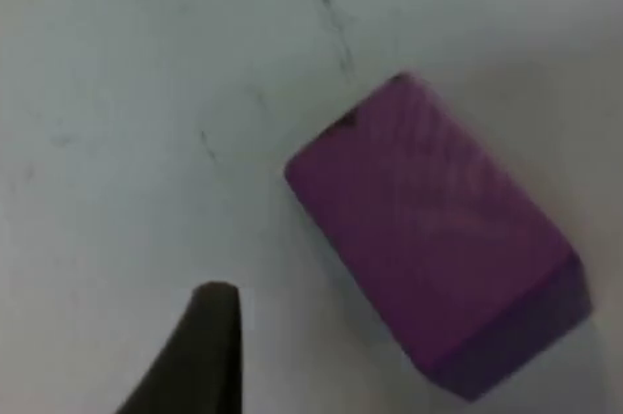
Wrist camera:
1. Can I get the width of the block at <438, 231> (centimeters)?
It's about 3.0 cm across.
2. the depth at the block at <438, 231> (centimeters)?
The depth is 12.7 cm.
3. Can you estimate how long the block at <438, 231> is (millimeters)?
I'd put the block at <438, 231> at 55 mm.
